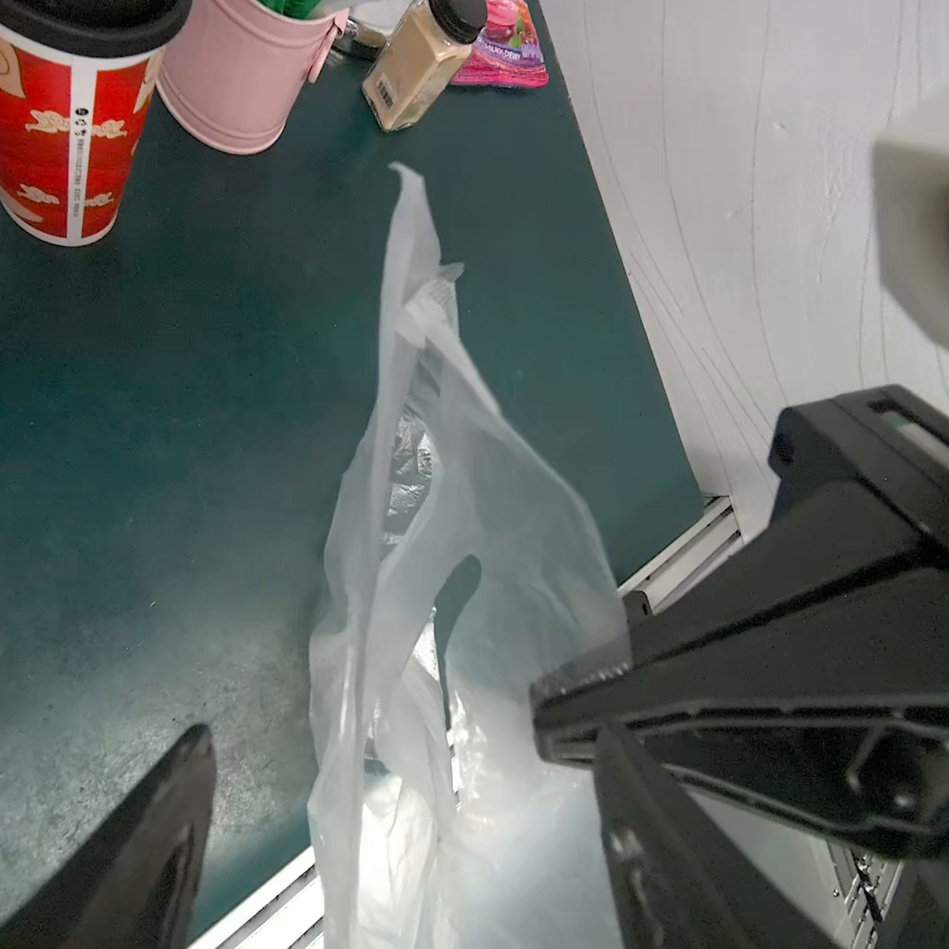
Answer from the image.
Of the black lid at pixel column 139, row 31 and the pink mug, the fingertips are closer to the black lid.
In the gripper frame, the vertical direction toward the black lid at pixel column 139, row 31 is up.
